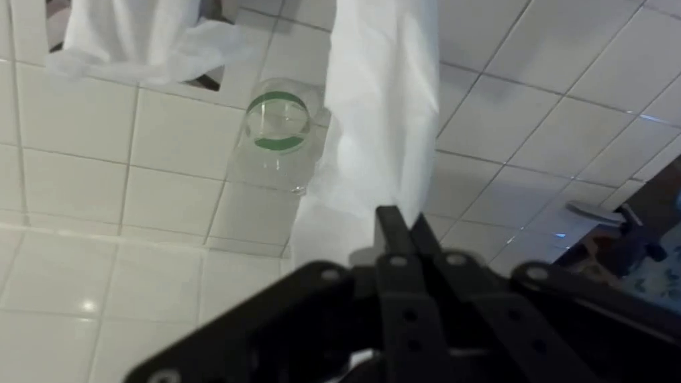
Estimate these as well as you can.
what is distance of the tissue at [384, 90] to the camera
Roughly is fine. around 174 millimeters
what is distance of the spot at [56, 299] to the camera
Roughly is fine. around 556 millimeters
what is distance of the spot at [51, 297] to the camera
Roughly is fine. around 555 millimeters
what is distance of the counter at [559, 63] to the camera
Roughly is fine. around 520 millimeters
